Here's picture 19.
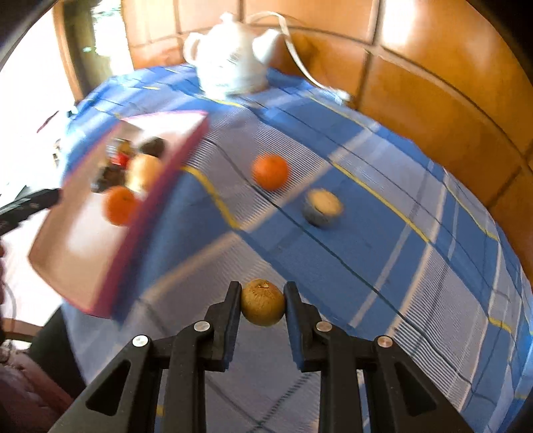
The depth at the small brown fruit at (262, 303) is 10.1 cm.
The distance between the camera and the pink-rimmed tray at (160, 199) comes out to 19.7 cm.
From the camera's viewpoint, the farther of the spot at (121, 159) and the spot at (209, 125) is the spot at (209, 125).
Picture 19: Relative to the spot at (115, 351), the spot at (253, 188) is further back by 9.7 cm.
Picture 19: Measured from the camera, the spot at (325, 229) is 20.2 cm away.
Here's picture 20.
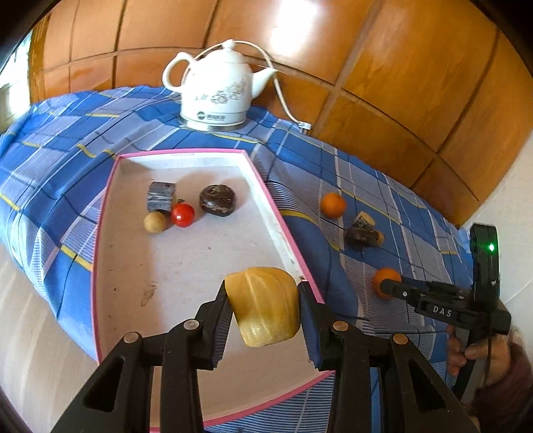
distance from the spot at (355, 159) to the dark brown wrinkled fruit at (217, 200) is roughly 45.6 cm
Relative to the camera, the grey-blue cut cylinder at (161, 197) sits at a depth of 18.7 cm.
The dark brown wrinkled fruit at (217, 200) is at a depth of 21.8 cm.
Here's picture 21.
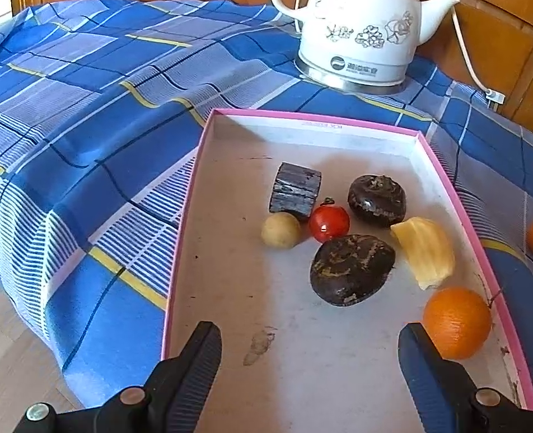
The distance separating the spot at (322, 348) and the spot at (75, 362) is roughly 14.6 cm.
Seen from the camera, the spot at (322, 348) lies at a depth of 17.4 cm.
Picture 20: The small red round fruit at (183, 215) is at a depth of 19.6 cm.
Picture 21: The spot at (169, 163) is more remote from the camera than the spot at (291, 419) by 12.4 cm.
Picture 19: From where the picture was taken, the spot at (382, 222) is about 20.9 cm away.
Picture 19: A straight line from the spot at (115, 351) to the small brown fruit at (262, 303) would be 15.5 cm long.
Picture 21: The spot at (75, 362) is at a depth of 16.9 cm.
